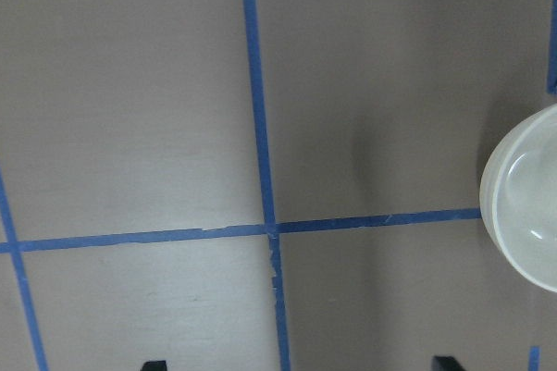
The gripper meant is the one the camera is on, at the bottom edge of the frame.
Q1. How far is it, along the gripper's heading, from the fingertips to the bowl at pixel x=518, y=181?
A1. 8.6 inches

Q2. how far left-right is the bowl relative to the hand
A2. Right by 8.1 inches

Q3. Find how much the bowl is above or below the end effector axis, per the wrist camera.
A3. Up by 2.4 inches

